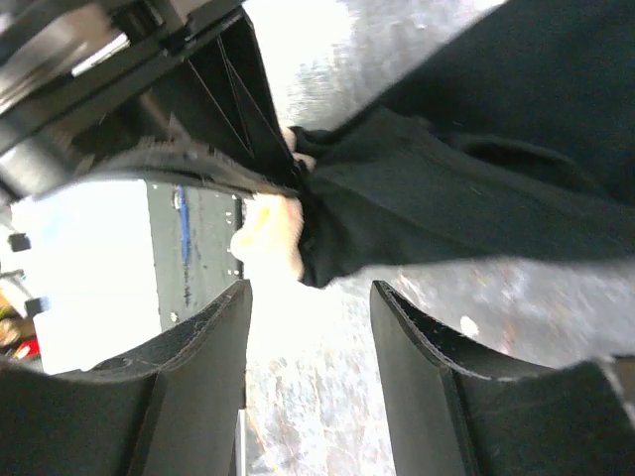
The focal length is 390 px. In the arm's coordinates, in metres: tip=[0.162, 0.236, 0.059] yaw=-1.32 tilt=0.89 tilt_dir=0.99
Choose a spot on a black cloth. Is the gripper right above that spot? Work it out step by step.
Black cloth: pixel (497, 153)
Where the gripper would land: (368, 266)
Gap right in the image ≈ 0.051 m
Gap up in the image ≈ 0.052 m
Image right, in the arm's axes = (cos(yaw), sin(yaw)) = (cos(-1.32), sin(-1.32)) = (0.248, -0.969)
Image up, in the arm's axes = (-sin(yaw), cos(yaw)) = (0.969, 0.248)
Move = gap right * image right + gap up * image up = 0.051 * (0.248, -0.969) + 0.052 * (0.969, 0.248) = (0.063, -0.037) m
Target = tip + move = (0.162, 0.236) + (0.063, -0.037) = (0.225, 0.199) m
Distance to move = sqrt(0.063^2 + (-0.037)^2) = 0.073 m
Lined up (within 0.02 m)? 0.073 >= 0.02, so no
